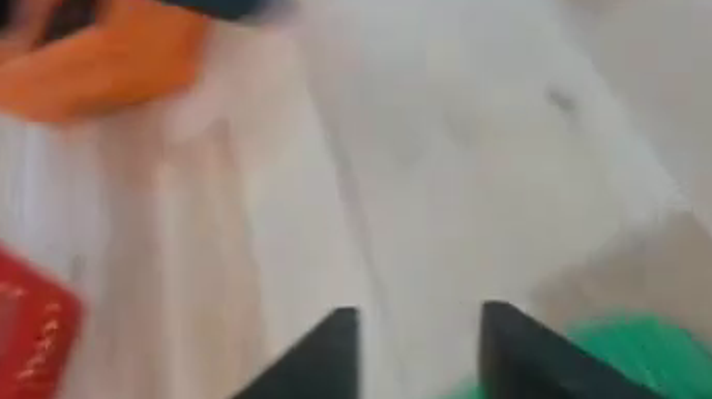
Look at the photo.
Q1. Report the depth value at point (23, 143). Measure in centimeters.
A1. 41.7 centimeters

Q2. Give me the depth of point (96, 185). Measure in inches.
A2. 13.5 inches

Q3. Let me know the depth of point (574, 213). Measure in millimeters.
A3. 188 millimeters

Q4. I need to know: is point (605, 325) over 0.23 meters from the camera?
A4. nope

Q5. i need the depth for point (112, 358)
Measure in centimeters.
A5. 27.4 centimeters

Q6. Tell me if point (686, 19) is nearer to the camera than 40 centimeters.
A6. yep

